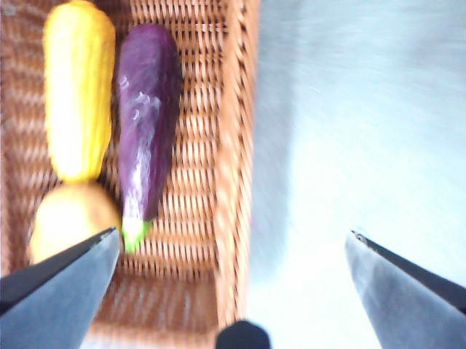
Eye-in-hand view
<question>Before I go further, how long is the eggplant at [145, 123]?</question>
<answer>about 14 cm</answer>
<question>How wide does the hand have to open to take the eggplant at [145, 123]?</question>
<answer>about 4 cm</answer>
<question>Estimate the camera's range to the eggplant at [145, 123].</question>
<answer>about 22 cm</answer>
